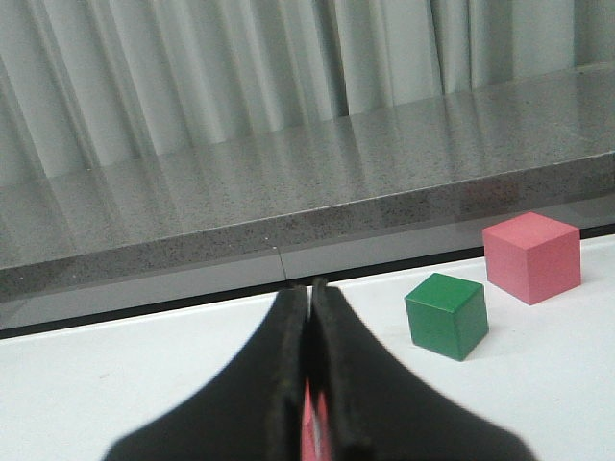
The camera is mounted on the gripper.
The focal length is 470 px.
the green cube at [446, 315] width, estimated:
7 centimetres.
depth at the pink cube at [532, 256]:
43 centimetres.
